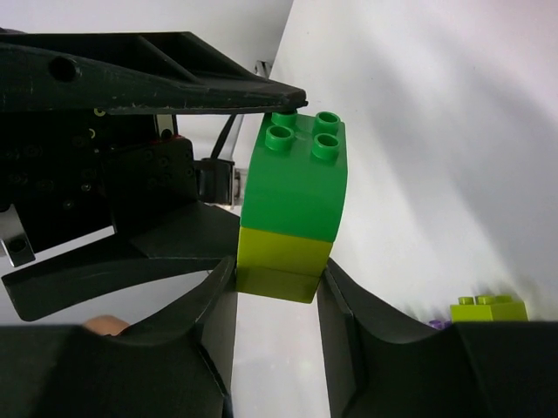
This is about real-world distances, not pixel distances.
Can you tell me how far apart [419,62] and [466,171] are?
11.8 cm

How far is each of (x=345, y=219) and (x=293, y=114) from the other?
305 mm

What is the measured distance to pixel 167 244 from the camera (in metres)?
0.160

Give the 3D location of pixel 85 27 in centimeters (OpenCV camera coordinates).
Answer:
(-38.2, -35.7, 64.9)

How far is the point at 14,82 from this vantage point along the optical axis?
110 millimetres

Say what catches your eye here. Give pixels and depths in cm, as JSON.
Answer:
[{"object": "yellow-green brick", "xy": [283, 252], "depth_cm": 12.0}, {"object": "green studs", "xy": [279, 139], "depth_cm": 11.2}]

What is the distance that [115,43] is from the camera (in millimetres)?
140

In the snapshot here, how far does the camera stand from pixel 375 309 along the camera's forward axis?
8.7cm

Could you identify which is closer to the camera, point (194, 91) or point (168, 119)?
point (194, 91)

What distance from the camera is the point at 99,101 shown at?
0.385 ft

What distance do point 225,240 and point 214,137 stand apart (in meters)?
0.830

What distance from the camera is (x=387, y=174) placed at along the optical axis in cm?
34.8

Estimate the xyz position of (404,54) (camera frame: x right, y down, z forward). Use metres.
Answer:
(0.115, -0.153, 0.328)

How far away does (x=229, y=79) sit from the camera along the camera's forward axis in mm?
137

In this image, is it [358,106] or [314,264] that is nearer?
[314,264]

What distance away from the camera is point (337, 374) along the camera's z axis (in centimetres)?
9.3

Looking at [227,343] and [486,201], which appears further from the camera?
[486,201]

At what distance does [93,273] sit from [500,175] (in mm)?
254
